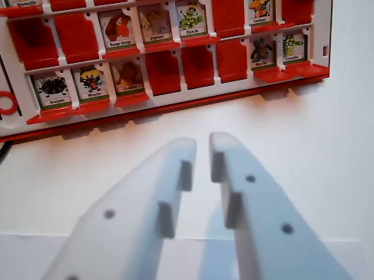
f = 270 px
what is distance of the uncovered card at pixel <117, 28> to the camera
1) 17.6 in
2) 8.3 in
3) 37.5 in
2
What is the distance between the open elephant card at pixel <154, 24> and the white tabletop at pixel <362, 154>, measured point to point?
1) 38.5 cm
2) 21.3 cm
2
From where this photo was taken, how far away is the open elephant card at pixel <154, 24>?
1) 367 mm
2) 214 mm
2
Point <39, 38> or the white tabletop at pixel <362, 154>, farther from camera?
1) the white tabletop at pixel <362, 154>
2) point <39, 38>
1
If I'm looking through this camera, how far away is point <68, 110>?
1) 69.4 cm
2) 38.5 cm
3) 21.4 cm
3
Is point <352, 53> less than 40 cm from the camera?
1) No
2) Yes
2
